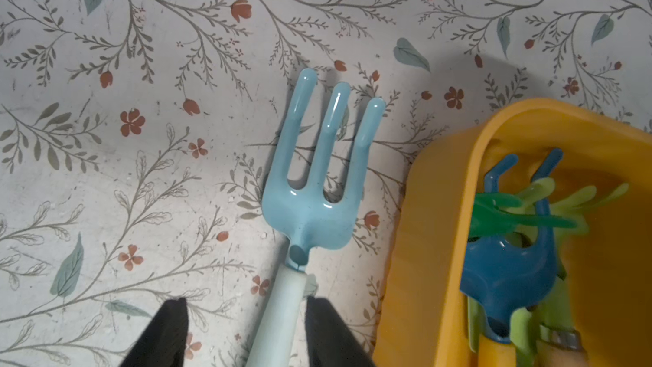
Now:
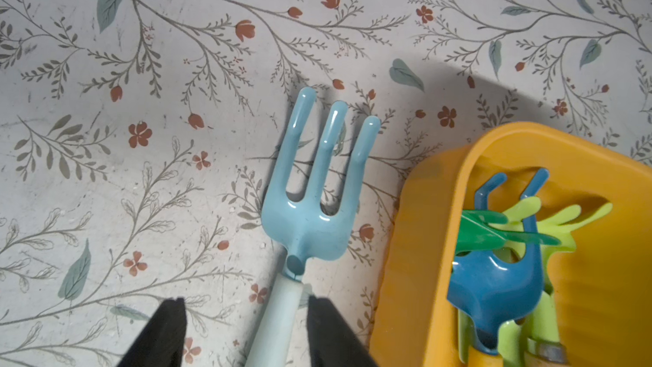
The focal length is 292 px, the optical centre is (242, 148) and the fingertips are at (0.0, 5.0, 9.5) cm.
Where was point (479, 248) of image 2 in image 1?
[489, 233]
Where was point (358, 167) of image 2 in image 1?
[362, 152]
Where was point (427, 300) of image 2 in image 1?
[439, 289]
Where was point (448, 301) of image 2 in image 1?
[459, 289]
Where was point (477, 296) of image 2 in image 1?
[487, 283]
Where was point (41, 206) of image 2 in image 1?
[30, 199]
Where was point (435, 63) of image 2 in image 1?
[441, 42]
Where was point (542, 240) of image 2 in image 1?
[556, 223]
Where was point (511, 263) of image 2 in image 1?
[522, 247]
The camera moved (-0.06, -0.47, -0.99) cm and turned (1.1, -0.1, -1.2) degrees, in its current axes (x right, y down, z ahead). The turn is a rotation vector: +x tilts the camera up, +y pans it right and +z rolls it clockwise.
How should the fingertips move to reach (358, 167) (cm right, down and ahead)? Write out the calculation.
Same point in image 1: (362, 152)
Lens distortion: small
With the camera's turn undone = (362, 152) rotated by (-1.1, 0.1, 1.2) degrees = (362, 160)
Disparity in y = 160 − 167 = -7 px, too small to triangulate
Depth by eye ≈ 21.2 cm
Right of the camera = (x − centre x) × depth / focal length = (358 − 242) × 21.2 / 292 = 8.4 cm
Down from the camera = (y − centre y) × depth / focal length = (167 − 148) × 21.2 / 292 = 1.4 cm
From the fingertips = (right, down, depth) − fingertips = (8.4, 1.4, 21.2) − (0.0, 5.0, 9.5) = (8.4, -3.6, 11.7) cm
Would the fingertips close on that exact spot? no
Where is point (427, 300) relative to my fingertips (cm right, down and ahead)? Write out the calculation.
Same point in image 1: (439, 289)
Lens distortion: small
With the camera's turn undone = (439, 289) rotated by (-1.1, 0.1, 1.2) degrees = (439, 300)
Disparity in x = 439 − 427 = 12 px
Pixels from centre = 439 − 242 = 197 px
Depth = (focal length × move right − pixels from centre × move ahead) / disparity = (292 × (-0.06) − 197 × (-0.99)) / 12 = (-17.52 − (-195.03)) / 12 = 177.51 / 12 = 14.8 cm
Right of the camera ≈ 9.4 cm
Down from the camera ≈ 7.2 cm
From the fingertips = (right, down, depth) − fingertips = (9.4, 7.2, 14.8) − (0.0, 5.0, 9.5) = (9.4, 2.2, 5.3) cm
Would the fingertips close on that exact spot? no
